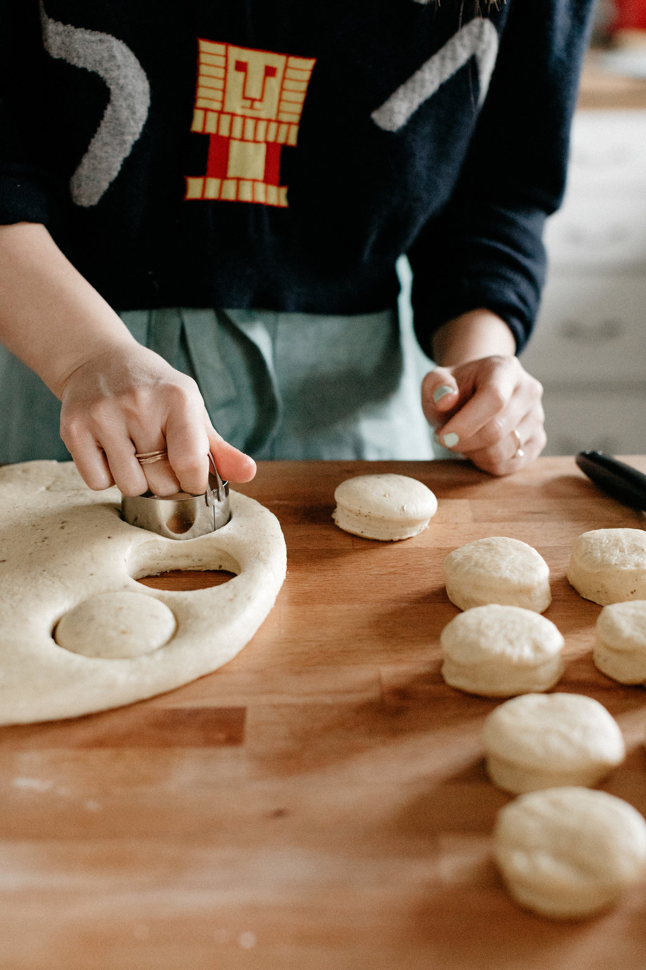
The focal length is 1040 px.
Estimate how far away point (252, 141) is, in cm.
74.0
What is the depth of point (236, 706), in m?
0.55
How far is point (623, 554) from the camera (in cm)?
63.1
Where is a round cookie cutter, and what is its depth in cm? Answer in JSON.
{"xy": [181, 510], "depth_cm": 64.8}
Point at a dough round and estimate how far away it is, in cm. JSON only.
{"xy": [550, 742], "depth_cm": 49.9}
